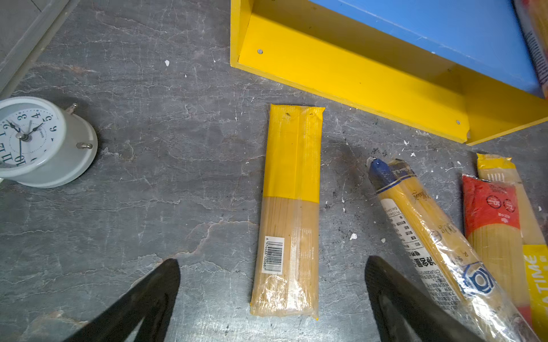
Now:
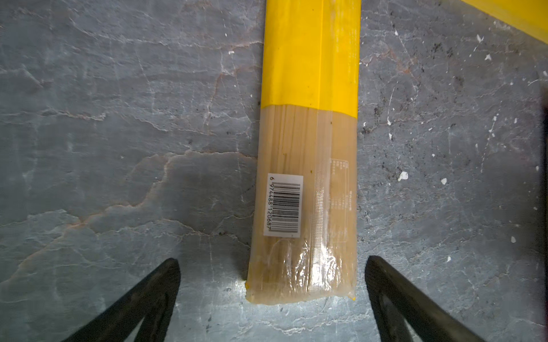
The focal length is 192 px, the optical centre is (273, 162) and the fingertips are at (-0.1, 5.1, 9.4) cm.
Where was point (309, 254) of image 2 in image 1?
[287, 285]
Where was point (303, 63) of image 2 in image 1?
[286, 173]
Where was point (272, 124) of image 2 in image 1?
[268, 207]
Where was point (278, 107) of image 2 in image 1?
[272, 198]
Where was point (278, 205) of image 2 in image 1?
[270, 254]
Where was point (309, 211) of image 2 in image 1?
[287, 259]
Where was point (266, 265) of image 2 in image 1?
[262, 291]
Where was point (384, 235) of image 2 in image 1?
[340, 277]
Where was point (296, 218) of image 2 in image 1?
[280, 263]
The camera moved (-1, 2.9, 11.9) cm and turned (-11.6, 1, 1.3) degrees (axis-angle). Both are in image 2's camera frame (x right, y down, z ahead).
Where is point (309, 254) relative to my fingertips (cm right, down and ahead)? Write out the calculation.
In image 1: (287, 285)
Lens distortion: small, but non-square pixels can throw off triangulation
Estimated depth ≈ 12.8 cm
Right of the camera ≈ 2.4 cm
Down from the camera ≈ 5.8 cm
From the fingertips = (right, down, depth) - fingertips = (2.4, 5.8, 12.8) - (-0.1, 5.1, 9.4) = (2.5, 0.7, 3.4) cm
Between the fingers? no
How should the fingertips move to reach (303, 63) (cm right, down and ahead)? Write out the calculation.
In image 1: (286, 173)
Lens distortion: small, but non-square pixels can throw off triangulation
Estimated depth ≈ 14.2 cm
Right of the camera ≈ 2.2 cm
Down from the camera ≈ -6.8 cm
From the fingertips = (right, down, depth) - fingertips = (2.2, -6.8, 14.2) - (-0.1, 5.1, 9.4) = (2.3, -11.9, 4.8) cm
Between the fingers? no
